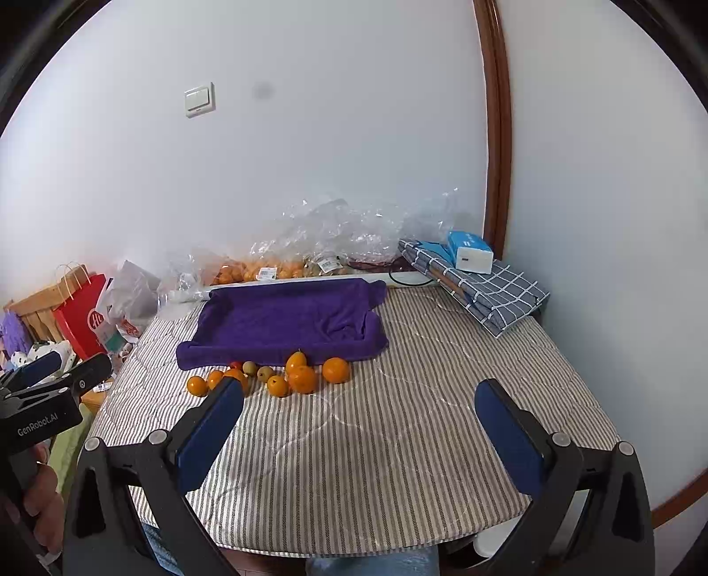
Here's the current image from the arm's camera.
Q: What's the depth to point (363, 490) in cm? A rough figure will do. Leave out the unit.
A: 26
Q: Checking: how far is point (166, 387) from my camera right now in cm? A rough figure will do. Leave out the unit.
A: 38
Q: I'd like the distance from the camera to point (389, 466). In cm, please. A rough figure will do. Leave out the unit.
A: 28
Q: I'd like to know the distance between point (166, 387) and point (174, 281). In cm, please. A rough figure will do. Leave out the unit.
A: 28
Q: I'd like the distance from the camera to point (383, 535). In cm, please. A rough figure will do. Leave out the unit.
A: 21
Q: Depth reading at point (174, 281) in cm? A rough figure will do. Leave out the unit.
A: 54
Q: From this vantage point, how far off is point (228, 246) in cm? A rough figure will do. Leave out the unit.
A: 71
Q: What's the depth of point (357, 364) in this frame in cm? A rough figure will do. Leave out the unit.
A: 43
